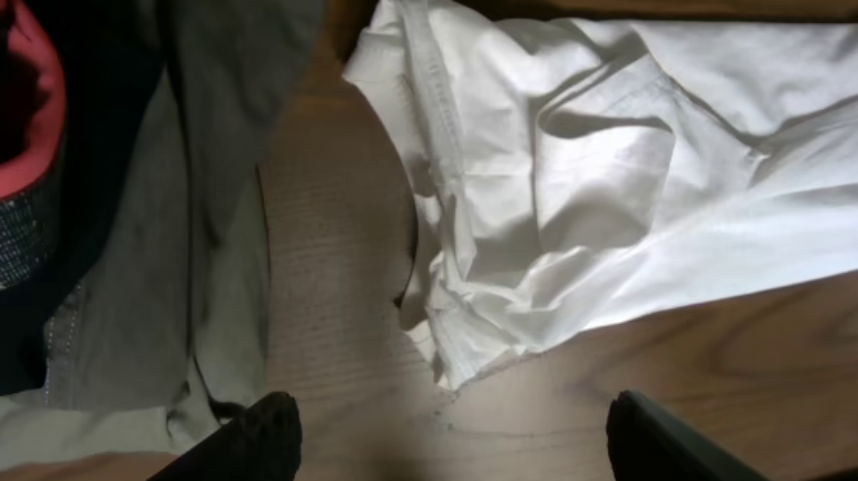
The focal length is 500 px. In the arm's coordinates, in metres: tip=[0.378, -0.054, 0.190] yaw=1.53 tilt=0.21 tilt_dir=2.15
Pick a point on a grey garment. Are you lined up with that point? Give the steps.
Grey garment: pixel (227, 14)
Going straight down, the gripper lands at: (393, 184)
Offset right in the image: about -0.071 m
Offset up in the image: about 0.084 m
Image right, in the arm's axes = (cos(yaw), sin(yaw)) = (cos(1.53), sin(1.53)) = (0.041, 0.999)
Image up, in the arm's axes = (-sin(yaw), cos(yaw)) = (-0.999, 0.041)
Move = offset right * image right + offset up * image up = -0.071 * (0.041, 0.999) + 0.084 * (-0.999, 0.041) = (-0.087, -0.067) m
New position = tip + move = (0.378, -0.054) + (-0.087, -0.067) = (0.291, -0.121) m
Length of the move = sqrt((-0.087)^2 + (-0.067)^2) = 0.110 m
Lined up (within 0.02 m)? 0.110 >= 0.02, so no
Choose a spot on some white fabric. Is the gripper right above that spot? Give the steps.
White fabric: pixel (659, 167)
Going straight down, the gripper lands at: (393, 184)
Offset right in the image: about 0.136 m
Offset up in the image: about 0.015 m
Image right, in the arm's axes = (cos(yaw), sin(yaw)) = (cos(1.53), sin(1.53)) = (0.041, 0.999)
Image up, in the arm's axes = (-sin(yaw), cos(yaw)) = (-0.999, 0.041)
Move = offset right * image right + offset up * image up = 0.136 * (0.041, 0.999) + 0.015 * (-0.999, 0.041) = (-0.009, 0.136) m
New position = tip + move = (0.378, -0.054) + (-0.009, 0.136) = (0.369, 0.082) m
Length of the move = sqrt((-0.009)^2 + 0.136^2) = 0.136 m
Lined up (within 0.02 m)? 0.136 >= 0.02, so no
